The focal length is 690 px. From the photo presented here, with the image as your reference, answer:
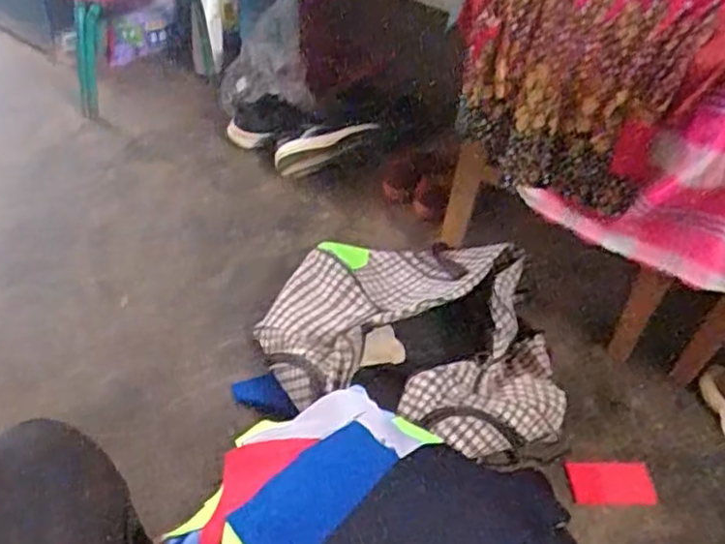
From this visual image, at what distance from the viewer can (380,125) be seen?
140.9 cm

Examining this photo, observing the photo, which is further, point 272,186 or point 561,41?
point 272,186

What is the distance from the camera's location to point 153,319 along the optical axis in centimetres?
114.9

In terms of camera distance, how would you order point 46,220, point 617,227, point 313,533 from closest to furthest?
point 313,533 → point 617,227 → point 46,220

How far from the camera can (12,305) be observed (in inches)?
44.06

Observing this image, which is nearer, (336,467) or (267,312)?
(336,467)

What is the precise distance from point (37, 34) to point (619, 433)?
1.450m

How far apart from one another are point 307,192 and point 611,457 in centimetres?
71.0

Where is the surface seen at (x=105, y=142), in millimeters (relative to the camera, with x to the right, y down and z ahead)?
(-530, -266, 1395)

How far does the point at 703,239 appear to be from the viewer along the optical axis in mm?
933

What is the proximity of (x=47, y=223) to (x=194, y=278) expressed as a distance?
0.306 meters

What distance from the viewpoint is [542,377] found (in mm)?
1115

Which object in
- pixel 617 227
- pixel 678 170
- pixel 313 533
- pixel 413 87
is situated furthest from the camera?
pixel 413 87

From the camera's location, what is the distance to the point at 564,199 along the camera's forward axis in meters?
1.046

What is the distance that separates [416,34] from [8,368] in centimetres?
97.2

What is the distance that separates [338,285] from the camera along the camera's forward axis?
1150 millimetres

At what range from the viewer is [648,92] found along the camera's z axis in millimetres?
912

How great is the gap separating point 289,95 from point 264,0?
0.266 meters

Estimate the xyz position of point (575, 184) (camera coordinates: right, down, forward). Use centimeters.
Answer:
(30.8, -12.7, 102.6)

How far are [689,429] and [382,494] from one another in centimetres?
72.5

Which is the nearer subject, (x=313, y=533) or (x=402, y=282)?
(x=313, y=533)

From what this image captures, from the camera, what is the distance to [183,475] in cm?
101.5

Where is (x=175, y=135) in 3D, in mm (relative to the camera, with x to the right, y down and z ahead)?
(-392, -287, 1429)
